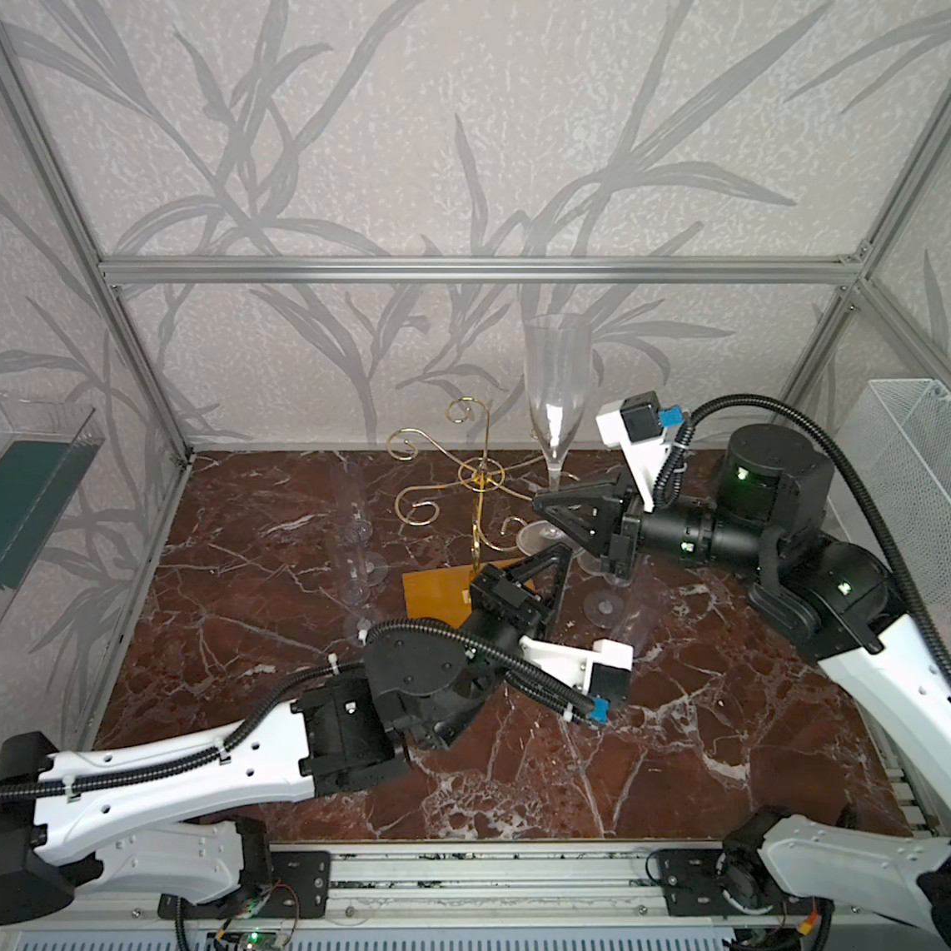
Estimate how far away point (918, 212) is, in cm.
88.0
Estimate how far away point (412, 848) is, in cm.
77.5
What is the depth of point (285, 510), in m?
1.14
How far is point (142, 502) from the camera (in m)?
1.15
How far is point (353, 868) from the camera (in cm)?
77.0
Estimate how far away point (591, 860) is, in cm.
78.6
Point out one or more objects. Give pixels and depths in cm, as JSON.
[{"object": "green circuit board", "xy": [265, 940], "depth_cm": 71.5}, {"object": "aluminium frame crossbar", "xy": [823, 268], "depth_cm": 96.0}]
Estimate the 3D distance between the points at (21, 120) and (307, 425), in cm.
62.8
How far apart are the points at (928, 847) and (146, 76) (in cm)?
117.1
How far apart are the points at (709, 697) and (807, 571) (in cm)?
53.5
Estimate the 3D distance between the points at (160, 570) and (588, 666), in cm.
83.3
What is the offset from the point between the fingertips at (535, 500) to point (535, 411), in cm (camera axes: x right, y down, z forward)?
-0.8, -7.7, -5.1
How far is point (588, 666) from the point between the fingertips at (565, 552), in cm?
11.7
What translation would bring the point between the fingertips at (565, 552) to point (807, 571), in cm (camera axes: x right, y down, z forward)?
15.4, 0.4, -12.1
